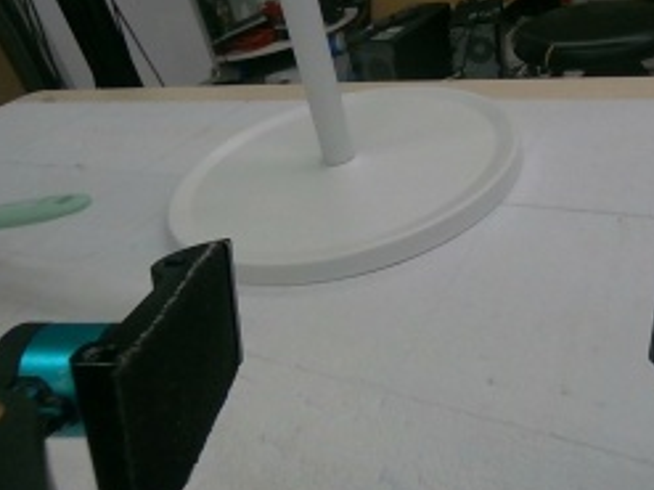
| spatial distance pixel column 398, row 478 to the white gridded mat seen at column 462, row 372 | 5 centimetres |
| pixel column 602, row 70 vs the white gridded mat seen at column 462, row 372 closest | the white gridded mat seen at column 462, row 372 |
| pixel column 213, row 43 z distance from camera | 259 centimetres |
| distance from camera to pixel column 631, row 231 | 23 centimetres |
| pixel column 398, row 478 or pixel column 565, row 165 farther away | pixel column 565, row 165 |
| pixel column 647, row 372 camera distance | 17 centimetres |
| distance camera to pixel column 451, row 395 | 19 centimetres |
